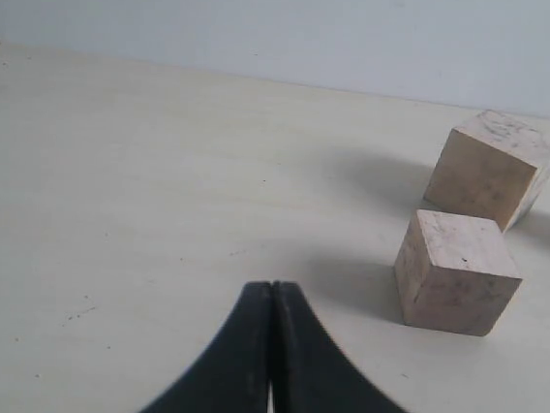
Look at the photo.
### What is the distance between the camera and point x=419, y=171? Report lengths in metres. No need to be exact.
Approx. 0.51m

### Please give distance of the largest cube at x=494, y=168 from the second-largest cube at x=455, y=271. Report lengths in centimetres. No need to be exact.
Approx. 15cm

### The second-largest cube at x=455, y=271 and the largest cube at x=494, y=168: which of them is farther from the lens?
The largest cube

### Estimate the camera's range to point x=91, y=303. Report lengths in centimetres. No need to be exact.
Approx. 33cm

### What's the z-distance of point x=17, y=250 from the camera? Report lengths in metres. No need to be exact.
Approx. 0.36m

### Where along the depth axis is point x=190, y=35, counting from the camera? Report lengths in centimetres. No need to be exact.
Approx. 64cm

